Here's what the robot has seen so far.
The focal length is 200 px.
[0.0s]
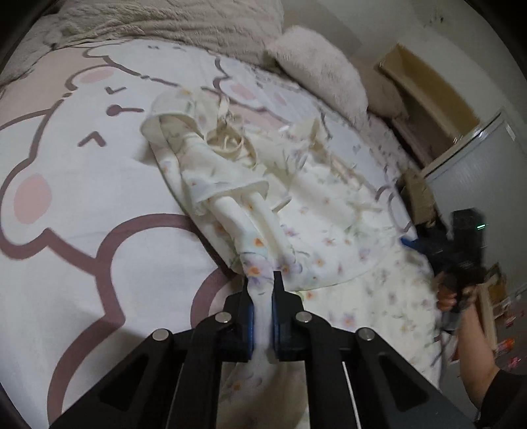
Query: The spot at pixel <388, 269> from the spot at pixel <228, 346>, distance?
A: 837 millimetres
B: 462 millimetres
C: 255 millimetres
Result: C
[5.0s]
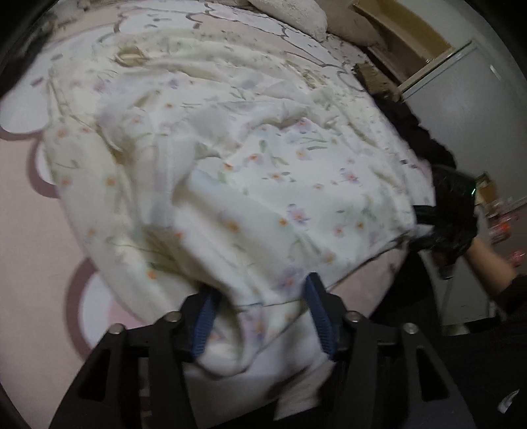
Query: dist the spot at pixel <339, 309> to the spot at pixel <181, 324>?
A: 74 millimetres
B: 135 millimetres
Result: A
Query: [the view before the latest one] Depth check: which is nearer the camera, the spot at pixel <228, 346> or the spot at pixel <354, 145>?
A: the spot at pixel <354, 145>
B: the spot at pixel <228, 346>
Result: B
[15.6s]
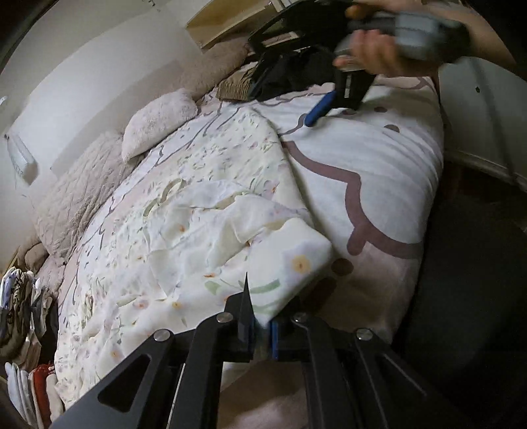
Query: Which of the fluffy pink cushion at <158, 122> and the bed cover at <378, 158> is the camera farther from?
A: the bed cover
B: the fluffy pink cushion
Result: B
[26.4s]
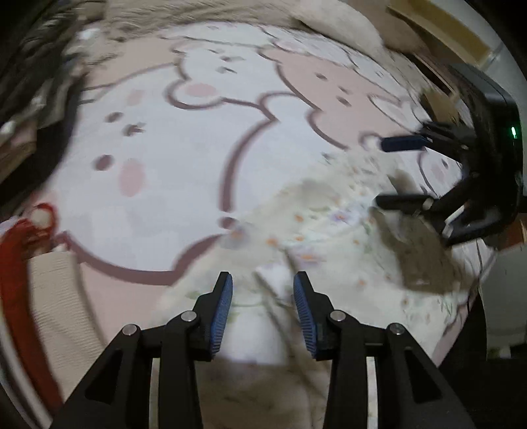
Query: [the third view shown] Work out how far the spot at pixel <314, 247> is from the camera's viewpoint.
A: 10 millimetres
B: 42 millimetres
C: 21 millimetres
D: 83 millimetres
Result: D
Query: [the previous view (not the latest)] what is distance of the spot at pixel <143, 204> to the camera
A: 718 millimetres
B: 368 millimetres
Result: B
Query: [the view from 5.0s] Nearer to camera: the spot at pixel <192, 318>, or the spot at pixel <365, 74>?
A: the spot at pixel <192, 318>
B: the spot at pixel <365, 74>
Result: A
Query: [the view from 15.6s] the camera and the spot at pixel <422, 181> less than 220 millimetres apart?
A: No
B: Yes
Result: B
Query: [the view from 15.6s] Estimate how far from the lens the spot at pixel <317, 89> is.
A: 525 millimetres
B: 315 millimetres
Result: B
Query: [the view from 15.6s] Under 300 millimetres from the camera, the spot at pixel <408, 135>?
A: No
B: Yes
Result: B
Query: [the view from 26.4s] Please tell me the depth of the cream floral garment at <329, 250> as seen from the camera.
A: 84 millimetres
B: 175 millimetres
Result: B
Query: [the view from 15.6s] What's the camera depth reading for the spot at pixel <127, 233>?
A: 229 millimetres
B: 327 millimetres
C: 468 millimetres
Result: B
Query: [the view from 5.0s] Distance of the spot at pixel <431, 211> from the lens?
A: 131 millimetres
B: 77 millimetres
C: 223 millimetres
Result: C
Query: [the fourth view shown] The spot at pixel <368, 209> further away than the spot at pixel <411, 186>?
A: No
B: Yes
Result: A
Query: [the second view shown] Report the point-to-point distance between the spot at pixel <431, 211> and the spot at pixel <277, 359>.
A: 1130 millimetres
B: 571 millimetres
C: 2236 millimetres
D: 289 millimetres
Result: D
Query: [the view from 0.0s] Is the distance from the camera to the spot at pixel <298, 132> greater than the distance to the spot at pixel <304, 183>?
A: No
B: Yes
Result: B
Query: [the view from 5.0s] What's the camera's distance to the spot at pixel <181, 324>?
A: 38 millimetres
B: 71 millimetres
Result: B
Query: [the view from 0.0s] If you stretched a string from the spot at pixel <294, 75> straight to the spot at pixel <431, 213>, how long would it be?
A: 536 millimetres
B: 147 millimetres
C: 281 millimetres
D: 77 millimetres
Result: A
